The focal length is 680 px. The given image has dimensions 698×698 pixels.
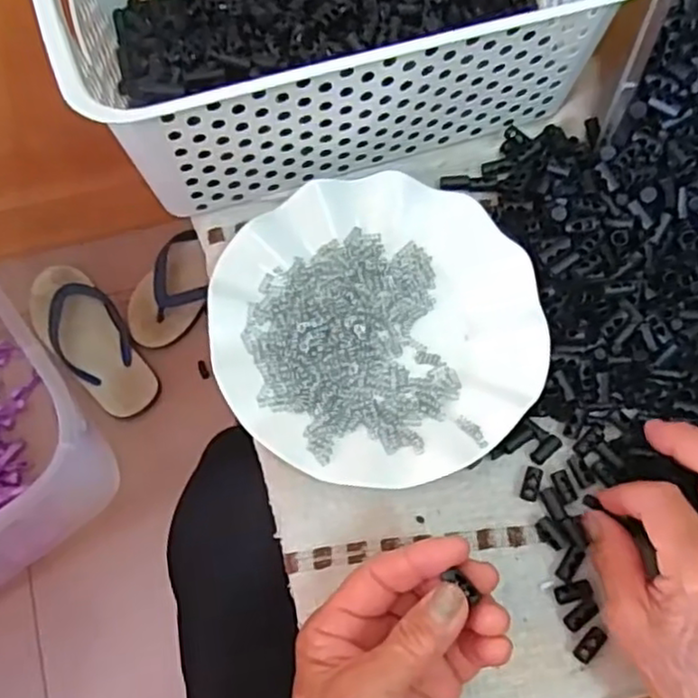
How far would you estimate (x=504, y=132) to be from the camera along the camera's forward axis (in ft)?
1.45

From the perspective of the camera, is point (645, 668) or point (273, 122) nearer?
point (645, 668)

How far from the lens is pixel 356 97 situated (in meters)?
0.36

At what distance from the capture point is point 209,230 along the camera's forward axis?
428 millimetres

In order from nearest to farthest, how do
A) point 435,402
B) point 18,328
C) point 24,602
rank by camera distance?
point 435,402 → point 18,328 → point 24,602

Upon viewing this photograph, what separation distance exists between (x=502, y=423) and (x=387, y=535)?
3.42 inches

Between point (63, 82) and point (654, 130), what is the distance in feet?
1.02

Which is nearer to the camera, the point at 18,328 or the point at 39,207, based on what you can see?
the point at 18,328

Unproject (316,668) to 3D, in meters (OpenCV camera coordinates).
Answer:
(-0.014, 0.142, 0.299)

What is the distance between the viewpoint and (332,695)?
11.22 inches

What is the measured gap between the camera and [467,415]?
14.72 inches

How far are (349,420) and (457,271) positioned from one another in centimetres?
11.3

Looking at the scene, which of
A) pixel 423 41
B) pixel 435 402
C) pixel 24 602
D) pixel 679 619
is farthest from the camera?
pixel 24 602

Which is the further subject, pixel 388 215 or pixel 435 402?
pixel 388 215

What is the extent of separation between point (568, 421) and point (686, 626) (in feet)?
0.41

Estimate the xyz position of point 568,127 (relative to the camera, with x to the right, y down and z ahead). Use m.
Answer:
(0.145, -0.145, 0.448)

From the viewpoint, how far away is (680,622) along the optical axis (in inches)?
11.29

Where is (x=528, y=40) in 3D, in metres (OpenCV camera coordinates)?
(0.097, -0.166, 0.368)

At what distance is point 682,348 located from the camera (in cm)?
37.5

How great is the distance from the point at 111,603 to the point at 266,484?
55.9 cm

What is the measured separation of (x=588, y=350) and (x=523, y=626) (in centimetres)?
15.4

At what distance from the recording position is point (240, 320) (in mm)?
388

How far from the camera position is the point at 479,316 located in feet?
1.31
